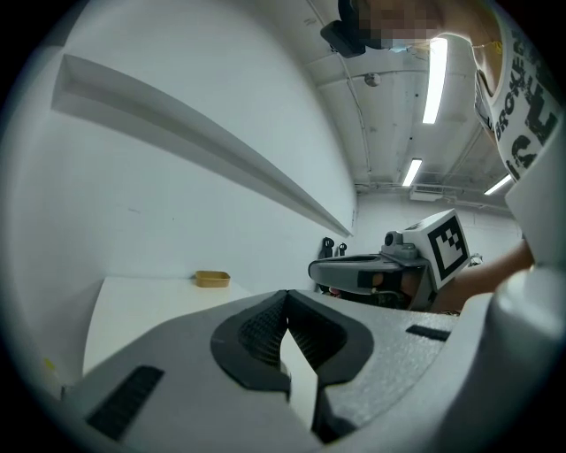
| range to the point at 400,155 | 252.3 centimeters |
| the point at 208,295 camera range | 49.0 centimeters |
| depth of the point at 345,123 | 206.3 centimeters |
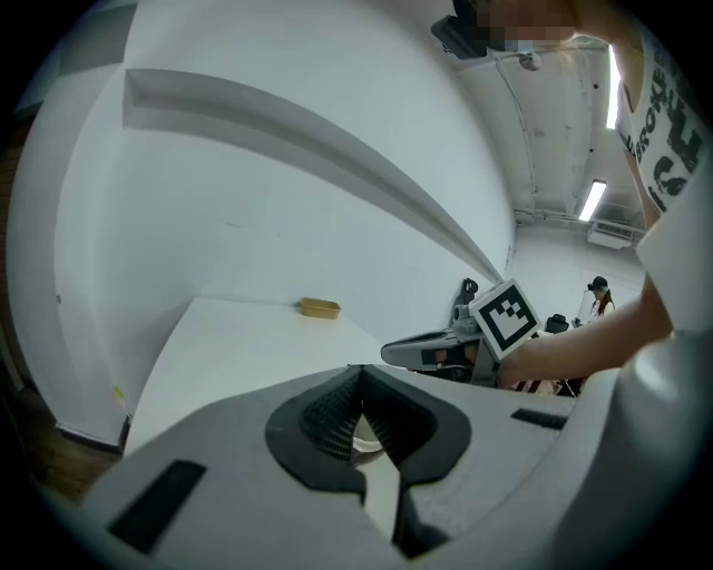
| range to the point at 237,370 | 27.5 centimeters |
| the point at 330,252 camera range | 79.5 centimeters |
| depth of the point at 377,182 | 87.4 centimeters |
